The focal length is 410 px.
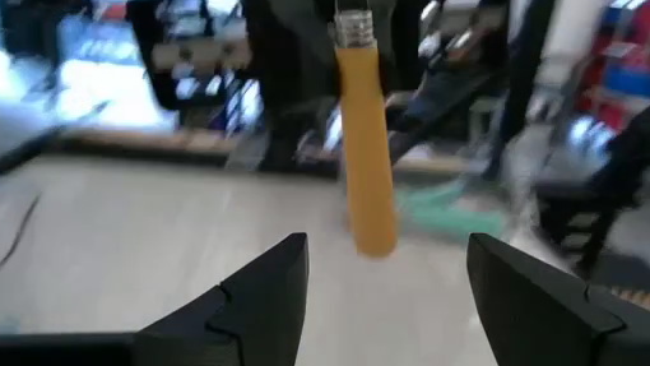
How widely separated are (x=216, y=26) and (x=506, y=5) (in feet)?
0.514

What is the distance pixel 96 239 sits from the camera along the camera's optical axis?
45.3cm

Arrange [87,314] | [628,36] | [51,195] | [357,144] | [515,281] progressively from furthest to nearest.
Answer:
[628,36] → [51,195] → [87,314] → [357,144] → [515,281]

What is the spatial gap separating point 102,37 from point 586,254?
11.850 ft

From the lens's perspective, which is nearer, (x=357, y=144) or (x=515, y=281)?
(x=515, y=281)

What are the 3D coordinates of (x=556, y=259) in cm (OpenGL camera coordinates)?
(29.2, -9.6, -50.1)

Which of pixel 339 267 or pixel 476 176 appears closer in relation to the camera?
pixel 339 267

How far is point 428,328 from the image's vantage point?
14.67 inches

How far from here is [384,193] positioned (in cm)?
15.2

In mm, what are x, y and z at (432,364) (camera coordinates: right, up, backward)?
(89, -148, -333)

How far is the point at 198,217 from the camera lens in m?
0.517

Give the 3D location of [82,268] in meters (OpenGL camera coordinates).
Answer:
(-0.231, -0.081, -0.406)

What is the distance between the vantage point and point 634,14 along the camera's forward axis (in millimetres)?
3030

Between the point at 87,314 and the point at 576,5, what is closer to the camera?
the point at 87,314

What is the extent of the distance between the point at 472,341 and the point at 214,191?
384 millimetres

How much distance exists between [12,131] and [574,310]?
2999mm

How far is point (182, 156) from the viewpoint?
651mm

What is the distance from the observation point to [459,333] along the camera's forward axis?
36.8 centimetres

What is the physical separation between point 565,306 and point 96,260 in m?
0.445

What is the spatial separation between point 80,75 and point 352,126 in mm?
3812

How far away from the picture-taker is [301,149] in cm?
69.1

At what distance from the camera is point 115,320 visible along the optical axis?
348mm

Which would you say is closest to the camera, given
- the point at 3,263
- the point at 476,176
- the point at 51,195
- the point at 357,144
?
the point at 357,144
